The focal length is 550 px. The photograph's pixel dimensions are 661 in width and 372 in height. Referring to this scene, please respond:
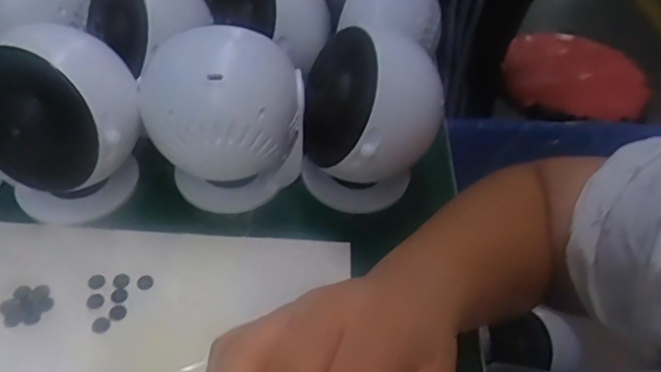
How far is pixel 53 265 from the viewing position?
0.358 m

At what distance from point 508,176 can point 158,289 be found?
0.789 feet

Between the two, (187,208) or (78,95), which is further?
(187,208)

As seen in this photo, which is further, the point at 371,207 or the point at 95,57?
the point at 371,207

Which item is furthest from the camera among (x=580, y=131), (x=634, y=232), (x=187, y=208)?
(x=580, y=131)

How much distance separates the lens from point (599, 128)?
801 millimetres

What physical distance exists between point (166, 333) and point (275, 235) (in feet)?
0.331

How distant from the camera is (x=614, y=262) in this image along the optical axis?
0.909ft

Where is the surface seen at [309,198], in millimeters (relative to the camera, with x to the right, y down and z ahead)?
(-16, 9, 414)

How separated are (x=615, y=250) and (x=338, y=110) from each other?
0.616ft

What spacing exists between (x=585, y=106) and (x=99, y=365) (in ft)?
3.090

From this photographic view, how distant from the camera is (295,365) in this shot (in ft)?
0.546

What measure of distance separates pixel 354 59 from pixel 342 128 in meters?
0.047

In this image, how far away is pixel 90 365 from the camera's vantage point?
310 millimetres

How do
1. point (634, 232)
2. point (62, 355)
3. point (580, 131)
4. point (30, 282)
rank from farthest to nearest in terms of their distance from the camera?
point (580, 131) > point (30, 282) > point (62, 355) > point (634, 232)

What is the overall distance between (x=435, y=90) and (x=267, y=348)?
258mm

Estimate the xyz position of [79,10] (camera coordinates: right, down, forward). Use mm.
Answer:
(-207, -144, 448)

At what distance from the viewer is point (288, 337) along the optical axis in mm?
180

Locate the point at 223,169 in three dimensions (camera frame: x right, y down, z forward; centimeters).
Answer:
(-7.2, -1.1, 36.5)

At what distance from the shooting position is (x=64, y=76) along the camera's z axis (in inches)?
12.69

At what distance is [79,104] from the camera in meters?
0.328

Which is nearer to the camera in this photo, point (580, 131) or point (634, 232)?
point (634, 232)

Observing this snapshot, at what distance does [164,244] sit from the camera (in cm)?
37.7
